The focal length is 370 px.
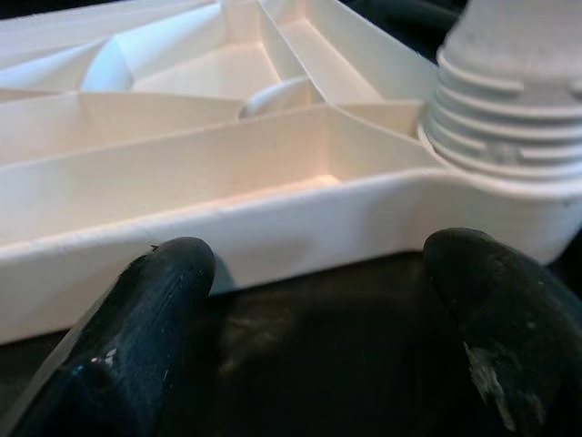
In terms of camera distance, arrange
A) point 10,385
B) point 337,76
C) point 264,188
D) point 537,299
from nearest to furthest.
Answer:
point 537,299, point 10,385, point 264,188, point 337,76

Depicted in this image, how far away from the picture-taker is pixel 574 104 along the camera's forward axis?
8.0 centimetres

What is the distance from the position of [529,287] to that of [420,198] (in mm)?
44

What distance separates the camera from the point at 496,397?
0.232 feet

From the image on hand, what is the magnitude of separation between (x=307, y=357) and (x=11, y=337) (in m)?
0.085

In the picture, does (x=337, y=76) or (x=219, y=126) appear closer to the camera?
(x=219, y=126)

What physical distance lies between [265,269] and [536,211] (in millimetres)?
77

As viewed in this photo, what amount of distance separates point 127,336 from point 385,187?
0.071m

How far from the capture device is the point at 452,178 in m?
0.099

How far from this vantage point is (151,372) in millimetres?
66

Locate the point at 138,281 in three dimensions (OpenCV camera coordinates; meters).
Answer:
(-0.030, 0.013, 0.071)

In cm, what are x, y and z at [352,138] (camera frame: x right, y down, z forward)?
(2.1, -2.6, 12.8)

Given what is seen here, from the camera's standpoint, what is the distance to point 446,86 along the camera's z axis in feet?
0.320

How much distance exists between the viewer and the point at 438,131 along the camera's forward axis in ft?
0.339

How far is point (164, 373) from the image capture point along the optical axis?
6.9 centimetres

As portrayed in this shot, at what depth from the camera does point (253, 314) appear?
0.114 m

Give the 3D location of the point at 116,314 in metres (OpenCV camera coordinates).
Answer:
(-0.031, 0.018, 0.064)

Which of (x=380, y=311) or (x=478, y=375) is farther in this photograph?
(x=380, y=311)

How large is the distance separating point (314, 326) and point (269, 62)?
0.614ft

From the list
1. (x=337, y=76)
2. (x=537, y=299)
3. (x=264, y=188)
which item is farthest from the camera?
(x=337, y=76)

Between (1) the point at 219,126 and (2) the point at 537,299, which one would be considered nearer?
(2) the point at 537,299

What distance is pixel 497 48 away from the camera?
86 mm
